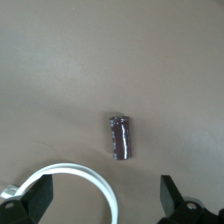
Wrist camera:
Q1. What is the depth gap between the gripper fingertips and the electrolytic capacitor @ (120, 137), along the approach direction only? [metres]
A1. 0.102 metres

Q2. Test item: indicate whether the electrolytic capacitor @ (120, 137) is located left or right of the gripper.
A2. right

